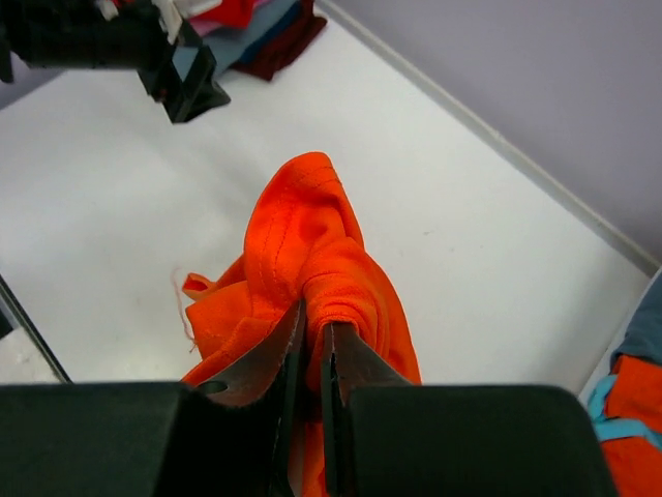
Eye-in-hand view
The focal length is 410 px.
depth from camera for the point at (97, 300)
That's 570 millimeters.
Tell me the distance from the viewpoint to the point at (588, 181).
Approximately 607 millimeters.
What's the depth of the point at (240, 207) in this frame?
It's 628 millimeters away.
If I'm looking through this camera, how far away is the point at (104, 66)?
It's roughly 373 millimeters from the lens.
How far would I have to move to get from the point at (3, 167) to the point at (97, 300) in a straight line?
~295 millimeters
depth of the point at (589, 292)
Estimated at 582 millimeters.
